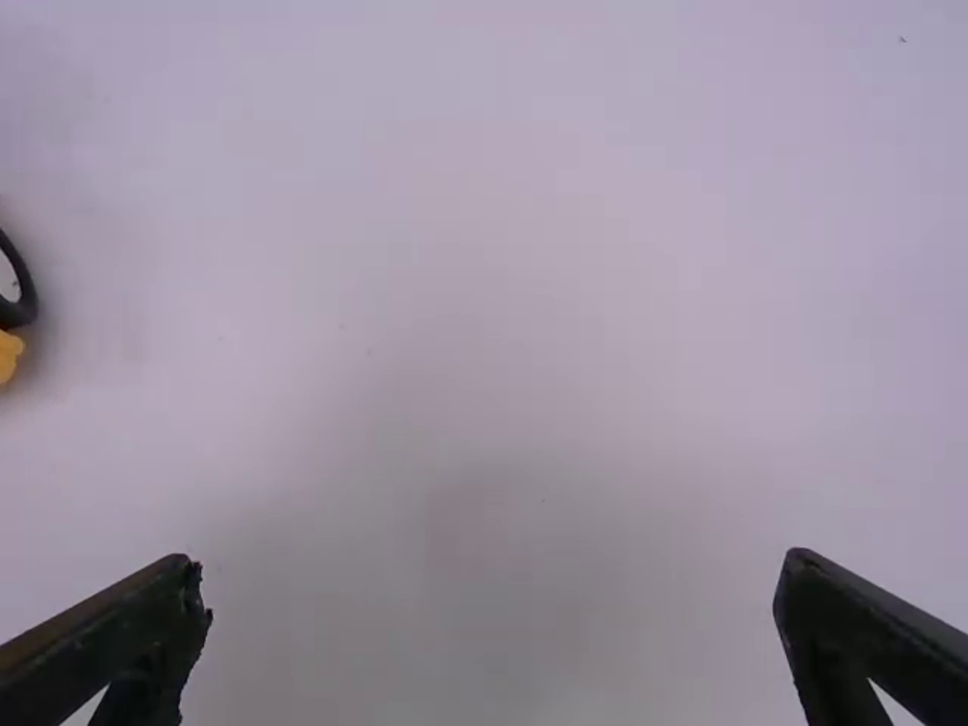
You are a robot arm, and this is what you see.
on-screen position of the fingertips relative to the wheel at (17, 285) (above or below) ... below
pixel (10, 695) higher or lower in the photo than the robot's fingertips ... lower
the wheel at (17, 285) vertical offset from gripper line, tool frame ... up by 0.034 meters
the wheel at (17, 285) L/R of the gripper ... left
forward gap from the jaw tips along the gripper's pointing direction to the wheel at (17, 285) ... 0.052 meters
